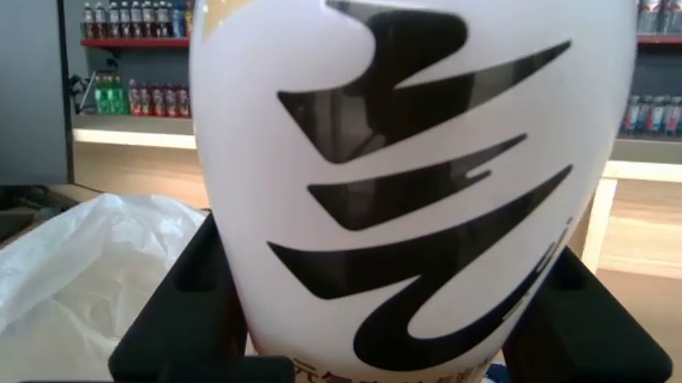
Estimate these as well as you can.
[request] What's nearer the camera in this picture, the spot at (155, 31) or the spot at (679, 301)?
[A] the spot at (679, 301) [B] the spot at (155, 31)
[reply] A
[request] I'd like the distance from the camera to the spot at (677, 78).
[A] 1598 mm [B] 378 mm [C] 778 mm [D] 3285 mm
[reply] A
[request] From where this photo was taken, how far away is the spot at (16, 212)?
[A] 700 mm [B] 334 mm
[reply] A
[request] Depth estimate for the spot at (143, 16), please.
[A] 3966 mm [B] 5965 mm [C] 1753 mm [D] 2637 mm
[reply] C
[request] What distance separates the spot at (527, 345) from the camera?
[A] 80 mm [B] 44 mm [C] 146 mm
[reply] A
